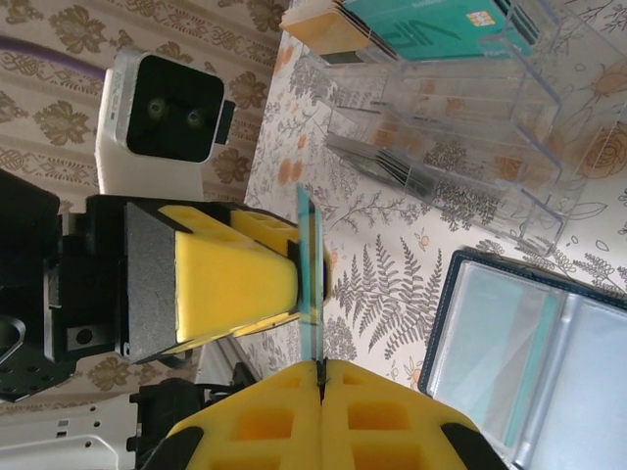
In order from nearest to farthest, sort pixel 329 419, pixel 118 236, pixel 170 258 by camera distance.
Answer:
1. pixel 329 419
2. pixel 170 258
3. pixel 118 236

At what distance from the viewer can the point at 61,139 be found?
1.927ft

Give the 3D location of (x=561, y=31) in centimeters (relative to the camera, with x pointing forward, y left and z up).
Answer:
(22.3, -14.5, 12.0)

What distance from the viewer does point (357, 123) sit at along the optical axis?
39.9 cm

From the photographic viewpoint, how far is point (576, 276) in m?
0.197

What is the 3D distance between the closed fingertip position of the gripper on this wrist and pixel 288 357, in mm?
374

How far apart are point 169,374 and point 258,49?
640 millimetres

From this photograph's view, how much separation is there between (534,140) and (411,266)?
12.3 centimetres

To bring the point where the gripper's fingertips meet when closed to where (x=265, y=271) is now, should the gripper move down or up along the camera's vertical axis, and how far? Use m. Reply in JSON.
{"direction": "up", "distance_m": 0.024}

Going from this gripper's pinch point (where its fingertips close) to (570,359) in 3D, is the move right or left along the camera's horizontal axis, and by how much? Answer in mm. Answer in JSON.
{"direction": "right", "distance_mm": 123}

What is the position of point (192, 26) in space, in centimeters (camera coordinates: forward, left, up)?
(63.6, 20.8, 34.9)

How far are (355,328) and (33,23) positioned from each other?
24.39 inches

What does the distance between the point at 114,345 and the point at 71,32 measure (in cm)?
60.7

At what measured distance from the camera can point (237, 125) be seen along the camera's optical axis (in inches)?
27.78

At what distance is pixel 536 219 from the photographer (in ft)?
0.720

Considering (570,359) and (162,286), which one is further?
(570,359)

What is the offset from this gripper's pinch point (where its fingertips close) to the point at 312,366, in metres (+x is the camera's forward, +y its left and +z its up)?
(-0.007, 0.002, 0.006)

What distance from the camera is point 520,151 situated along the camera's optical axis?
0.769 ft

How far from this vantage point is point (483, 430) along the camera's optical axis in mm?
218

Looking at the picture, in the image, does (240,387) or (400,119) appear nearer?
(400,119)

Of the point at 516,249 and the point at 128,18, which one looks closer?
the point at 516,249

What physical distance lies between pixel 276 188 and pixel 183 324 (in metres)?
0.451

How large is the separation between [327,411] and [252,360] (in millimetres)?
504

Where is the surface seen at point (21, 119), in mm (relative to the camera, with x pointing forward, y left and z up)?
(560, 437, 170)

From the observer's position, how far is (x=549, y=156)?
8.62 inches

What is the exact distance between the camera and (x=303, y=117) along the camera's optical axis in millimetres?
517

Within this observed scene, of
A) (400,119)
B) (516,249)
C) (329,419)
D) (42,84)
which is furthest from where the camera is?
(42,84)
